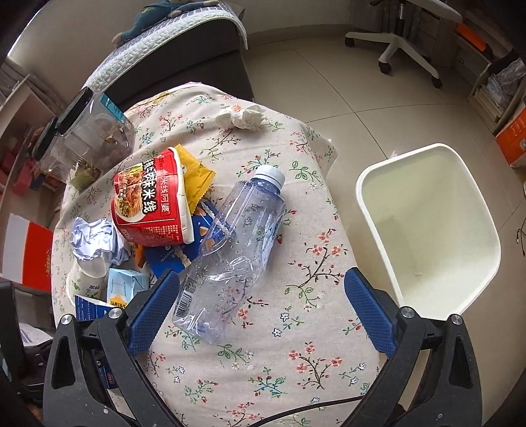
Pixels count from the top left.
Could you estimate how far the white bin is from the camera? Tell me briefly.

It's 324 mm away.

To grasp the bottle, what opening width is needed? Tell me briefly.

Just about 64 mm.

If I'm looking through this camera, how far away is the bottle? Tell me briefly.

The bottle sits about 172 mm away.

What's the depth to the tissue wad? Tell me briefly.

240 mm, roughly.

